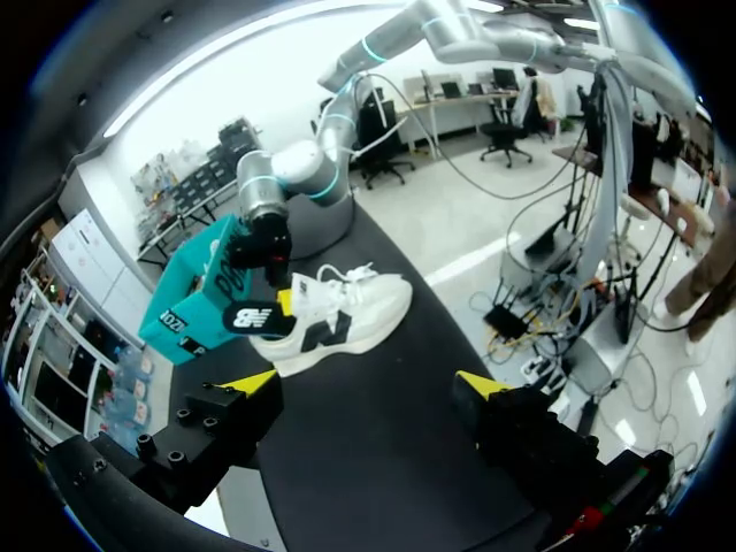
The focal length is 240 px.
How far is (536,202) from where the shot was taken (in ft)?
5.48

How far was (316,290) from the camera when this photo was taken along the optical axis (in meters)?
0.34

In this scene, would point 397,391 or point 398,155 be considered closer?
point 397,391

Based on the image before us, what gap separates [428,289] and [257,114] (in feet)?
10.27

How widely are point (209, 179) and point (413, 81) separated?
2910mm

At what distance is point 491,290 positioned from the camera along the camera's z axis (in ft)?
3.75

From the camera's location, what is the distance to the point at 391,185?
8.346 feet

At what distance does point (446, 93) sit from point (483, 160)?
1.18 metres

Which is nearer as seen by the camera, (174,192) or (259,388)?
(259,388)

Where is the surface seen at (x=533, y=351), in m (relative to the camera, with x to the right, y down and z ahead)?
(0.703, 0.296, 0.837)

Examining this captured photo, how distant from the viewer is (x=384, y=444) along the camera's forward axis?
280 mm

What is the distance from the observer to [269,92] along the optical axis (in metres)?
2.13

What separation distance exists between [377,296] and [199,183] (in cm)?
296.1

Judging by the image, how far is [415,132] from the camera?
121.30 inches

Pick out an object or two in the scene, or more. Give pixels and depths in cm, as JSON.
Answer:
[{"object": "insole", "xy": [257, 319], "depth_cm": 34.8}, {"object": "shoe", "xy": [344, 316], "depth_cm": 37.2}]

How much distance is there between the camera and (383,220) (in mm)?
2096

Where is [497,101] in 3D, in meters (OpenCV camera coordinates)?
(1.992, -2.792, 2.585)

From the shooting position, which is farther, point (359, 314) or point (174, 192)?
point (174, 192)
